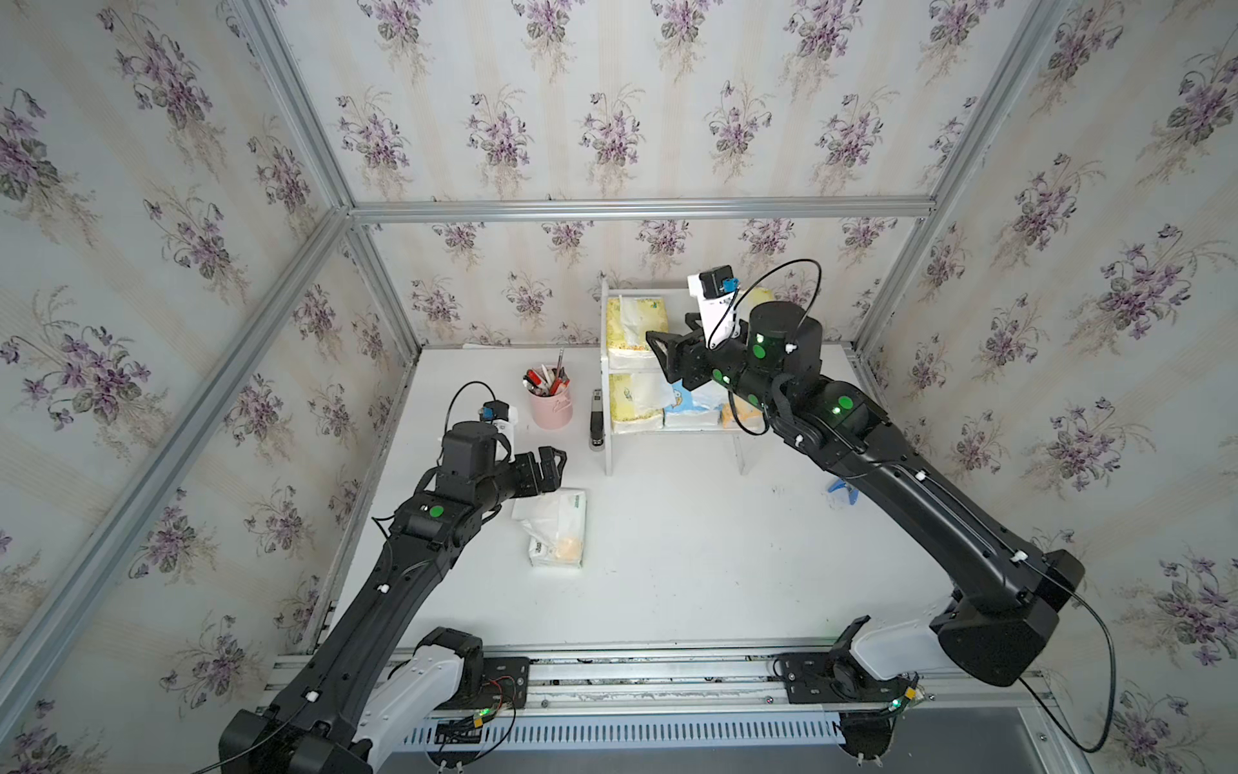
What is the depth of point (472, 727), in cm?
71.2
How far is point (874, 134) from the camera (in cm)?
88.9
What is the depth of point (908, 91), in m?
0.836
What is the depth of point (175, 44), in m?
0.606
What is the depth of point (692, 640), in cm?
79.9
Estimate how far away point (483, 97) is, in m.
0.831
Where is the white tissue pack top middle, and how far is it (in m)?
(553, 521), 0.871 m
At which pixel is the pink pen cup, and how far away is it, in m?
(550, 412), 1.009 m
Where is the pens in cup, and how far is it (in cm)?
(544, 382), 102.2 cm
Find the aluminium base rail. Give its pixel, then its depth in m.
(598, 698), 0.734 m
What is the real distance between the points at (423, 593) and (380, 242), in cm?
80.9
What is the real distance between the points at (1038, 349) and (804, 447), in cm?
59.8
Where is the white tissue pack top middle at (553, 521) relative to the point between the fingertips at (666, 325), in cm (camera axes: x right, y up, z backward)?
-18.8, -33.2, -21.9
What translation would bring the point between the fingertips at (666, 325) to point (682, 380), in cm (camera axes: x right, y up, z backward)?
1.4, -7.7, 6.7
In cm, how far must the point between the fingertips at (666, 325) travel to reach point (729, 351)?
12.6
